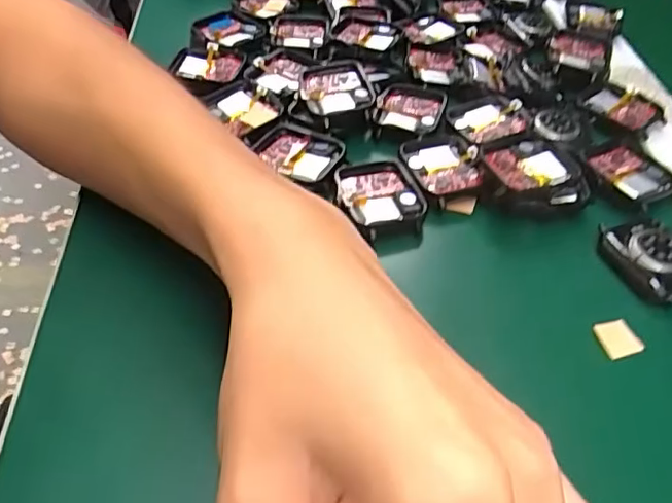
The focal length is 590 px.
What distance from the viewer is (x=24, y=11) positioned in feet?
0.921

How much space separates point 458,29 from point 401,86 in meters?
0.083

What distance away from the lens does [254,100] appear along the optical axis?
0.324 m

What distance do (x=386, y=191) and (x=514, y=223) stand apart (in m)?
0.063

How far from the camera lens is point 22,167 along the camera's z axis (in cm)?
140.3

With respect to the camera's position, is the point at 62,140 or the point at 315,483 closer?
the point at 315,483

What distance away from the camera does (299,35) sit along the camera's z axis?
38.4 cm

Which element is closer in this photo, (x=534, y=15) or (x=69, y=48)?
(x=69, y=48)

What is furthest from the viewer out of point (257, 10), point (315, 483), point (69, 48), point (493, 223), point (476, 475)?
point (257, 10)

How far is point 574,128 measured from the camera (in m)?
0.319

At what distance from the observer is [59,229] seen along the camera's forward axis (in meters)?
1.305

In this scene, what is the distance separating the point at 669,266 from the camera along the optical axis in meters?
0.251

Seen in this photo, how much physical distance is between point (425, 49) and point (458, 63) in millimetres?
27

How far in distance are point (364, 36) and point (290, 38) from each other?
49 millimetres

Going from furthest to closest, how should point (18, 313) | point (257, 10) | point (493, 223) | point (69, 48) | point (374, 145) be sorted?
1. point (18, 313)
2. point (257, 10)
3. point (374, 145)
4. point (493, 223)
5. point (69, 48)

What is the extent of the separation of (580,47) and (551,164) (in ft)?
0.414

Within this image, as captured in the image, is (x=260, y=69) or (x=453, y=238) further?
(x=260, y=69)

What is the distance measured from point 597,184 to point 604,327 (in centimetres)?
8.5

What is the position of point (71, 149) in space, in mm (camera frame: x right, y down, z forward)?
(-116, -45, 259)

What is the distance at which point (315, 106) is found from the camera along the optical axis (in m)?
0.311

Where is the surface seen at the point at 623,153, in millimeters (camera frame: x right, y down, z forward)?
(150, -51, 305)

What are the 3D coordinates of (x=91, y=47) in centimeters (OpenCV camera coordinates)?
(-10.8, -9.0, 26.1)

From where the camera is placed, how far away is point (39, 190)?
1.380 metres
